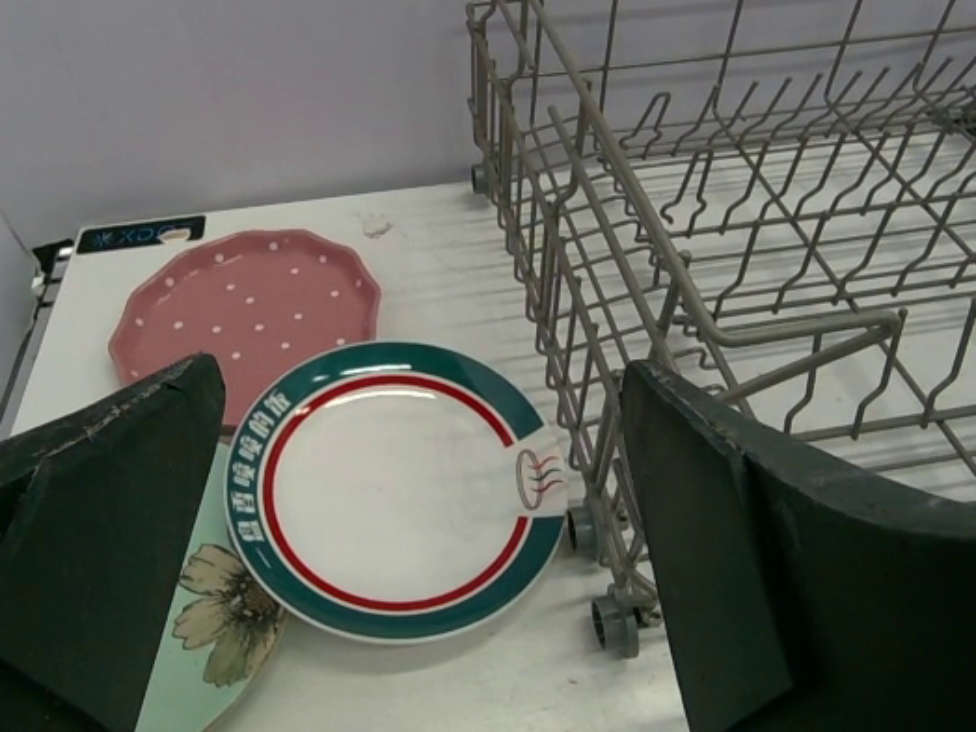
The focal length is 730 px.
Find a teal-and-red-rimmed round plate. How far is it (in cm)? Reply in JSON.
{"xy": [397, 475], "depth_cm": 45.2}
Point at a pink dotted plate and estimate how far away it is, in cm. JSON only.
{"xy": [265, 302], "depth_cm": 56.6}
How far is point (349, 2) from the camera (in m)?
0.551
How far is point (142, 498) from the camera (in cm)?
11.4
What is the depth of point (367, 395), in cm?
49.3
